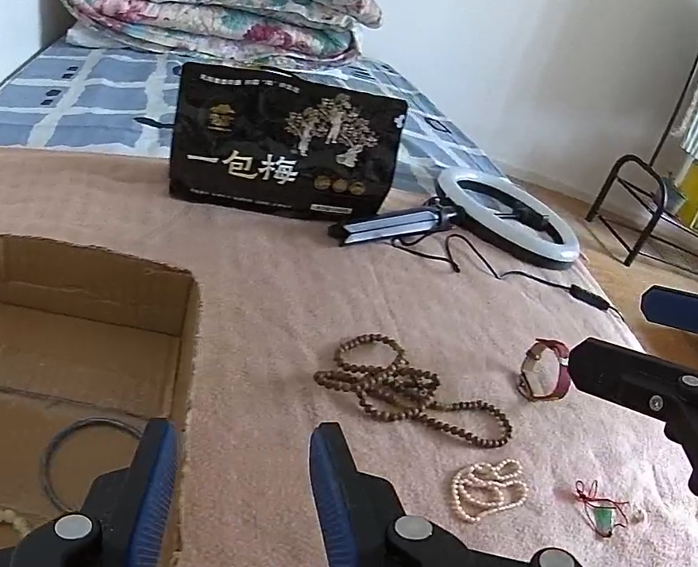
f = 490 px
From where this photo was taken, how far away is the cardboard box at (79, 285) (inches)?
Roughly 12.0 inches.
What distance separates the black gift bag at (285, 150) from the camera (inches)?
Roughly 19.1 inches.
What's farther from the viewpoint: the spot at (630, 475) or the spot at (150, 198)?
The spot at (150, 198).
